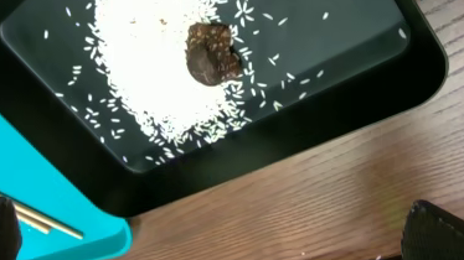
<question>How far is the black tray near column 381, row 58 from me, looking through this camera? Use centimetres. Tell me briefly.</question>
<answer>The depth is 24.4 centimeters.</answer>
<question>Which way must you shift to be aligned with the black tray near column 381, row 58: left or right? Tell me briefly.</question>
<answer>Right, that's it.</answer>
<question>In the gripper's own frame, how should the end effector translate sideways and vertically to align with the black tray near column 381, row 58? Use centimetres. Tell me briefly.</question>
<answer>It's 10.4 centimeters right and 2.2 centimeters down.</answer>
